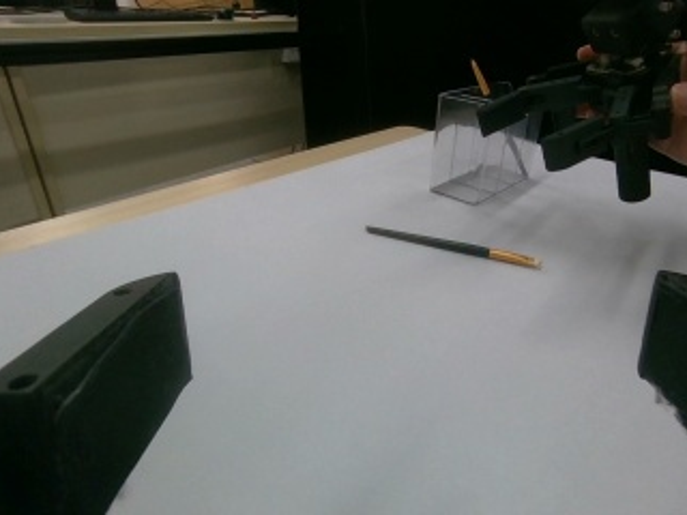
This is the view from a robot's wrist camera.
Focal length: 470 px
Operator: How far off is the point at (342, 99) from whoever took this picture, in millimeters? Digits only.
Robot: 1507
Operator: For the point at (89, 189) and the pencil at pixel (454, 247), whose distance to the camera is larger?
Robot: point at (89, 189)
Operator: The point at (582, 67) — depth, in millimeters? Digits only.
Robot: 359
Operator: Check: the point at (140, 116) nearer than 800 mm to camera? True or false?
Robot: false
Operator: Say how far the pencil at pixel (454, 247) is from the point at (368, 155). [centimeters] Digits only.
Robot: 25.2
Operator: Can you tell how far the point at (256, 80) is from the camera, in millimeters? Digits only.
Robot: 1770
